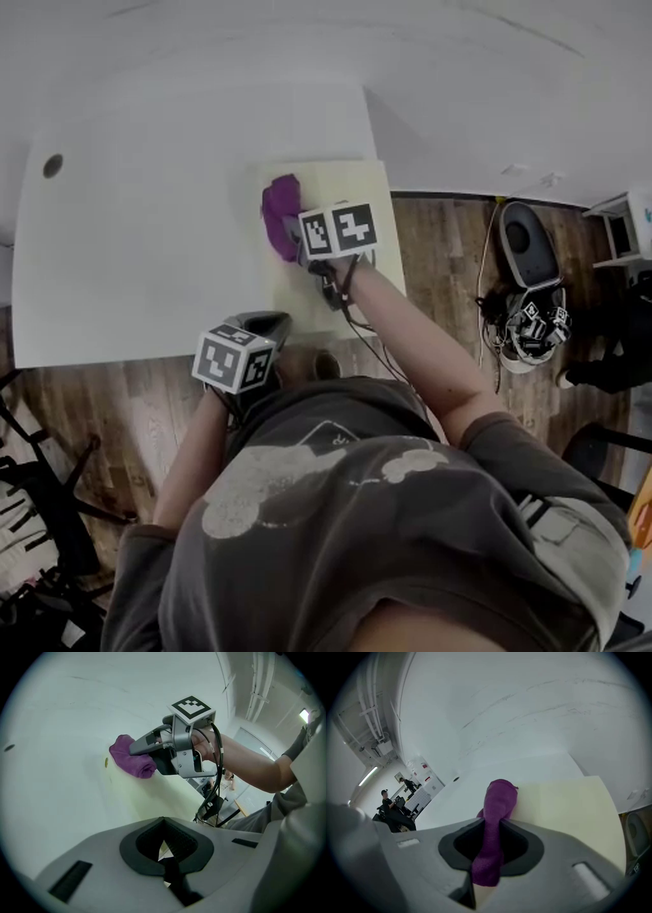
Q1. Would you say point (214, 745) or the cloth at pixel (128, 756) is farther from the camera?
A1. the cloth at pixel (128, 756)

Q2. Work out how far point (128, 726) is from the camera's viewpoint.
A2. approximately 0.420 metres

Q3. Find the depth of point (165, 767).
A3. approximately 0.187 metres

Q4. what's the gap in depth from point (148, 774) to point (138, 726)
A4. approximately 0.286 metres

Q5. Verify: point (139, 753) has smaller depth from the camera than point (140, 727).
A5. yes

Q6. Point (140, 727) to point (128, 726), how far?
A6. approximately 0.096 metres

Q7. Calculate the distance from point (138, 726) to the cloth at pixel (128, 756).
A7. approximately 0.453 metres

